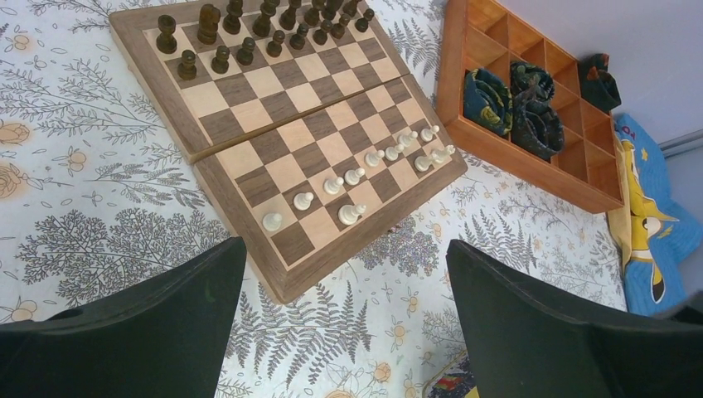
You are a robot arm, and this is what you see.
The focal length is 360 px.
**how far is the rook at (x=167, y=45) in front of gripper along the direction its pointing
In m, please.**
Still 0.224 m.

**Want to know: the white pawn at (x=350, y=211) or the board at (x=225, y=107), nearer the gripper tips?**
The closer one is the white pawn.

**Do we move right or left to line up with the rook at (x=167, y=45)?**
It's left for the rook at (x=167, y=45).

